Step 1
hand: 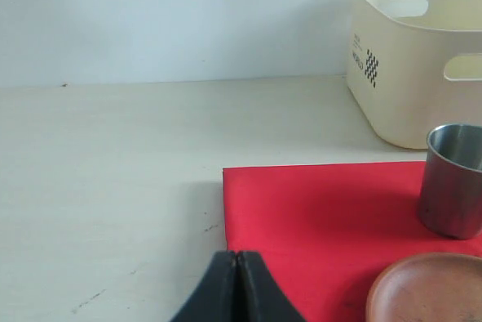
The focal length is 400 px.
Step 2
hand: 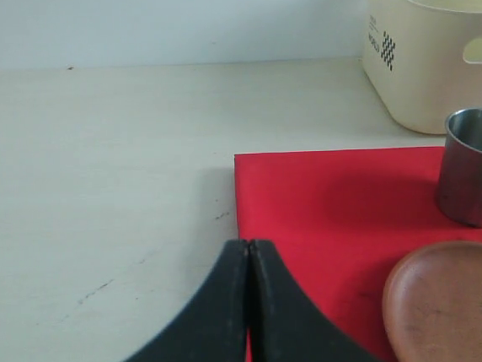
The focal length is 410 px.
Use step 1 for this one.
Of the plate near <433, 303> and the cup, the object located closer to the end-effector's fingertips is the plate.
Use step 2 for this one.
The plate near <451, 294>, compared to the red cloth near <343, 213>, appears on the right side in the image.
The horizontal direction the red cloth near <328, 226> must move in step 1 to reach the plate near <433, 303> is right.
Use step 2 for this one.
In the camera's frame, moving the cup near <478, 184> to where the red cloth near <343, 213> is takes 94 mm left, 29 mm down and 41 mm forward.
